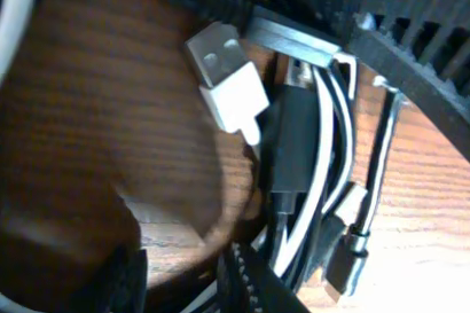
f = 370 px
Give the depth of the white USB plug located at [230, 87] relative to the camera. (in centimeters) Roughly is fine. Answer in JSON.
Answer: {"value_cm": 9}
